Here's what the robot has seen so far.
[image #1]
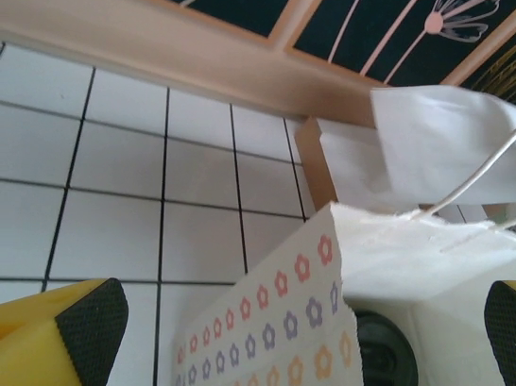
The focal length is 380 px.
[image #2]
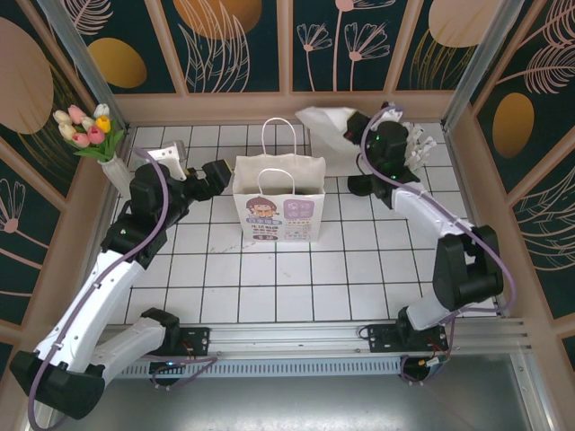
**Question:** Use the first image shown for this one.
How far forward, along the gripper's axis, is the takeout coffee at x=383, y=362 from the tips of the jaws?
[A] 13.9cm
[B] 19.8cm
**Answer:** [A] 13.9cm

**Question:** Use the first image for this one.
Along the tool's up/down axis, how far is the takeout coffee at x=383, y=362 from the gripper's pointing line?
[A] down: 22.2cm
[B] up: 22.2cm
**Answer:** [A] down: 22.2cm

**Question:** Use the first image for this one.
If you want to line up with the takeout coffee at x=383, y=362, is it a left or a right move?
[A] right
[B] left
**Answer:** [A] right

